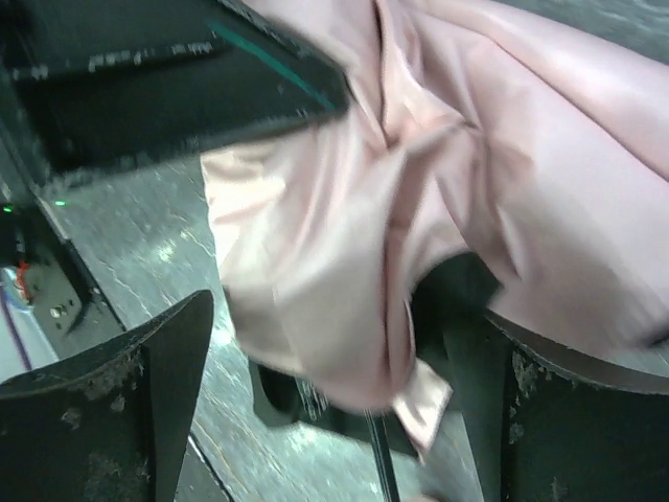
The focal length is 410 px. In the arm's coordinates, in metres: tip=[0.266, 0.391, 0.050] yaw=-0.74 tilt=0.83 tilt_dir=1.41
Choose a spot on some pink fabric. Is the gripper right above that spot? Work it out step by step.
Pink fabric: at (500, 135)
Where the gripper would land: (326, 300)
Gap right in the picture ≈ 0.052 m
Gap up in the picture ≈ 0.057 m
Picture right, in the arm's axes = (cos(yaw), sin(yaw)) = (cos(-0.74), sin(-0.74)) = (0.738, -0.674)
Picture up, in the arm's axes = (-sin(yaw), cos(yaw)) = (0.674, 0.738)
Move = gap right × picture right + gap up × picture up = 0.052 × (0.738, -0.674) + 0.057 × (0.674, 0.738) = (0.077, 0.007) m
Target = tip + move = (0.266, 0.391) + (0.077, 0.007) = (0.343, 0.398) m
Distance to move = √(0.077² + 0.007²) = 0.077 m
Lined up (within 0.02 m)? 0.077 ≥ 0.02, so no
